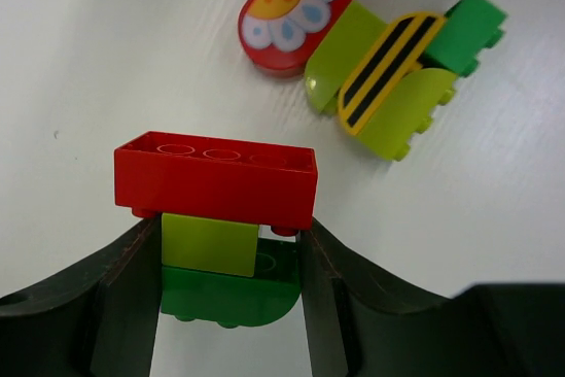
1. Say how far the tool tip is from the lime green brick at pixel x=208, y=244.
0.02 metres
